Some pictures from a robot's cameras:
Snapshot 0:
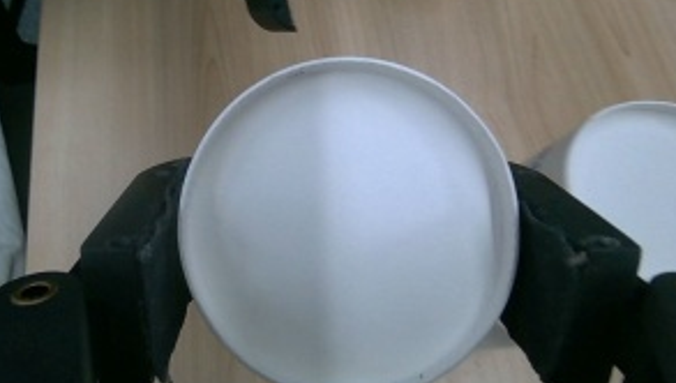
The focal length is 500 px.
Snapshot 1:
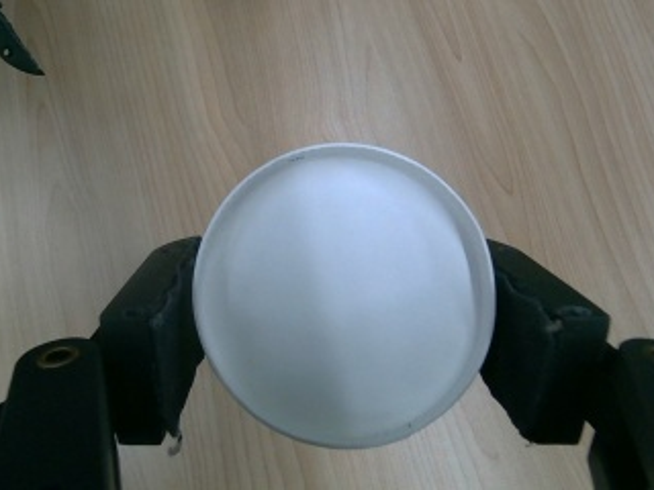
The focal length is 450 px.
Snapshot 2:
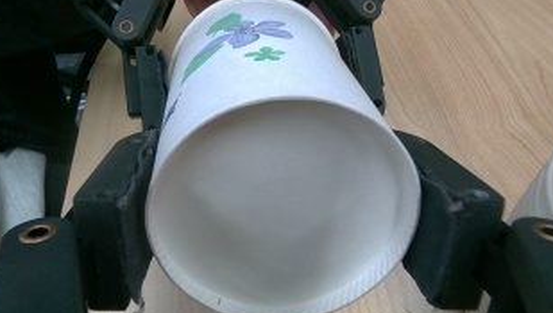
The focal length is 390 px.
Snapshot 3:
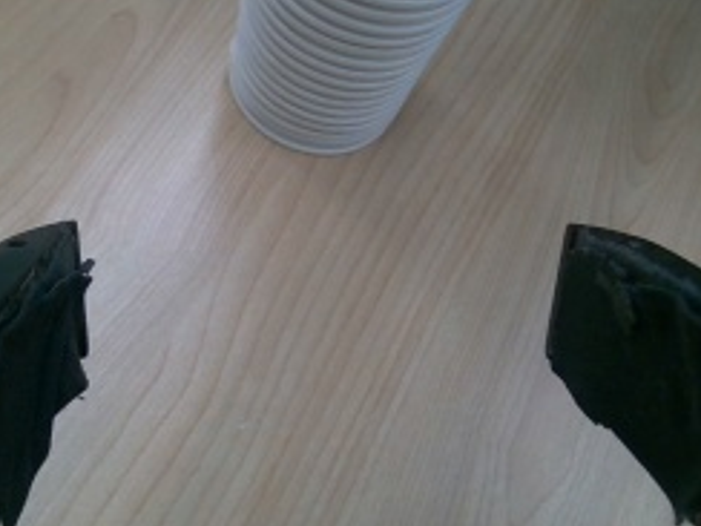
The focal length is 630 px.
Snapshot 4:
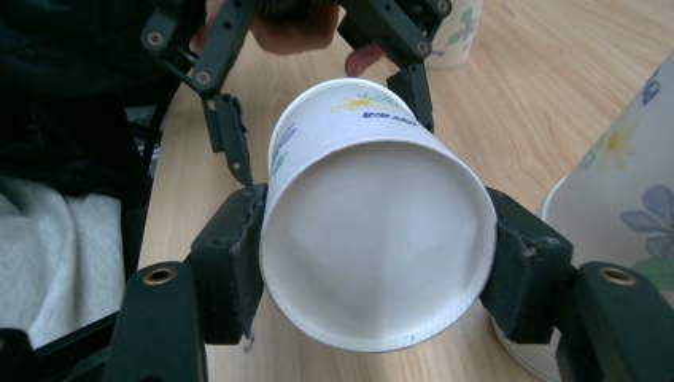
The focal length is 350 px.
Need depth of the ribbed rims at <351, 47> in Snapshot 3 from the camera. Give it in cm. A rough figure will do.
The ribbed rims at <351, 47> in Snapshot 3 sits about 19 cm away.
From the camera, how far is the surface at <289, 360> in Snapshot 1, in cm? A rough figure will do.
About 8 cm.
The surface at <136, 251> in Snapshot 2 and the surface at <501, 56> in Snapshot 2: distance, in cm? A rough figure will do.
The distance is about 30 cm.
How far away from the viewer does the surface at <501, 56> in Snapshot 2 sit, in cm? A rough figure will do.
Approximately 29 cm.
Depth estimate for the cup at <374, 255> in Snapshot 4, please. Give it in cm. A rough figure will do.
Estimated at 8 cm.
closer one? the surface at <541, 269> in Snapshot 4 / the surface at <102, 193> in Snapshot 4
That would be the surface at <541, 269> in Snapshot 4.
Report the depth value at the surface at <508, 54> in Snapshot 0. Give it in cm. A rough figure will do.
I'd estimate 35 cm.
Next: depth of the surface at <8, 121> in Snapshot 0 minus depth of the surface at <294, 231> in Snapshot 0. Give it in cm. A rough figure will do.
It's 28 cm deeper.
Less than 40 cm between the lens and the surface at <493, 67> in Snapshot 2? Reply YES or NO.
YES
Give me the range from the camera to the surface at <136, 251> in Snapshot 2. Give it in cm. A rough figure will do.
I'd estimate 8 cm.
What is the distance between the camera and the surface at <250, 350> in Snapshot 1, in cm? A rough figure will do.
It's 8 cm away.
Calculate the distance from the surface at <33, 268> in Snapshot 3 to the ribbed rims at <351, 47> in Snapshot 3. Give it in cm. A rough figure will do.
Best guess: 14 cm.
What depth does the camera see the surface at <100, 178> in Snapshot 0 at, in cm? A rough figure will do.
Roughly 31 cm.
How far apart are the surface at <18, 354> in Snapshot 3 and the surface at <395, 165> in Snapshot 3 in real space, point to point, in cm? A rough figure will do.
Approximately 20 cm.
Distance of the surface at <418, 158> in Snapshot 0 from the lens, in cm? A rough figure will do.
8 cm from the camera.
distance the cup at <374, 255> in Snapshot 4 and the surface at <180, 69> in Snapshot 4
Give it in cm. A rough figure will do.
Best guess: 13 cm.
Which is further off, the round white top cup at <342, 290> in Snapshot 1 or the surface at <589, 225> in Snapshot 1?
The surface at <589, 225> in Snapshot 1, I'd say.
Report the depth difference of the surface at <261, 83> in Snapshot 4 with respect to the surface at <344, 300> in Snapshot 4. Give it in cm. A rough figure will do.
About 30 cm.
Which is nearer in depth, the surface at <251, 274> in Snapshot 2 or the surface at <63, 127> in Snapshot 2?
The surface at <251, 274> in Snapshot 2, by the look of it.
